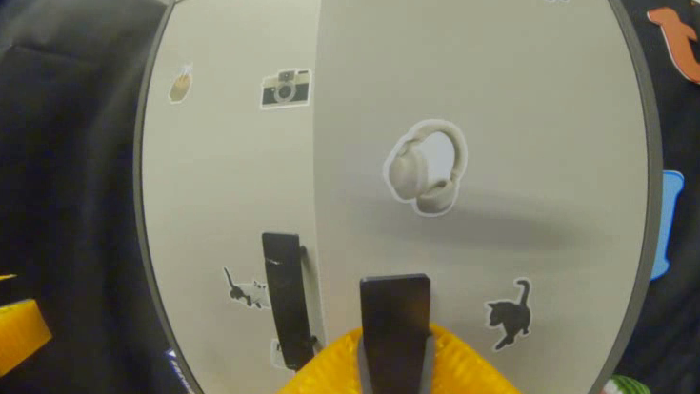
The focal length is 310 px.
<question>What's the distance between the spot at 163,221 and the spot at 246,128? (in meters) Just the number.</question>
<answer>0.164</answer>
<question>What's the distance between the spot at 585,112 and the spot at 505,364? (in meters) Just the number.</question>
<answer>0.216</answer>
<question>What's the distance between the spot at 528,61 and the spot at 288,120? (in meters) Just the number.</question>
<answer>0.191</answer>
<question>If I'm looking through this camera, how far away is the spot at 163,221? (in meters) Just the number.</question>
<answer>0.305</answer>
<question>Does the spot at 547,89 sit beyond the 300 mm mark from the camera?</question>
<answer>No.</answer>
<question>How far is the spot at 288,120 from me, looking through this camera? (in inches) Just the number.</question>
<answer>9.7</answer>
